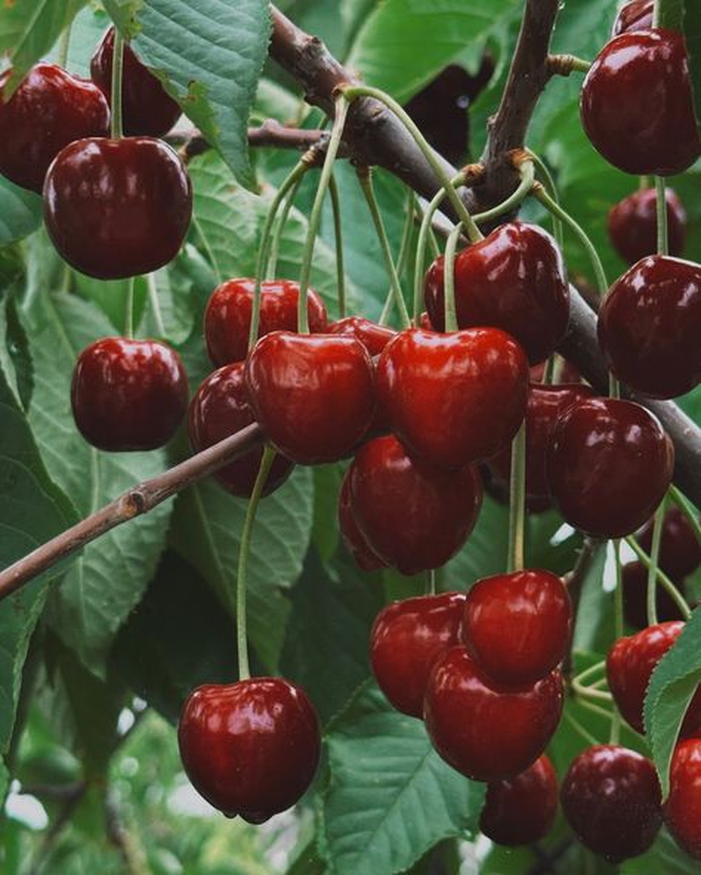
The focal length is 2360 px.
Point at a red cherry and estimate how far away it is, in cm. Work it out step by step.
Pixel: (117, 206)
Opposite edges: (45, 210), (191, 200)
Size in pixels = sqrt((191 - 45)^2 + (210 - 200)^2) = 146 px
Physical size: about 2.6 cm
Distance = focal length * physical size / size in pixels = 2360 * 2.6 / 146 = 42.0 cm
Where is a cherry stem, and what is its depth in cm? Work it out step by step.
Pixel: (243, 560)
Opposite edges: (240, 679), (266, 445)
Size in pixels = sqrt((266 - 240)^2 + (679 - 445)^2) = 235 px
Physical size: about 4.1 cm
Distance = focal length * physical size / size in pixels = 2360 * 4.1 / 235 = 41.2 cm
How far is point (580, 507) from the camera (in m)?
0.400
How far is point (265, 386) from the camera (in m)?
0.391
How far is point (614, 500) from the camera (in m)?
0.399
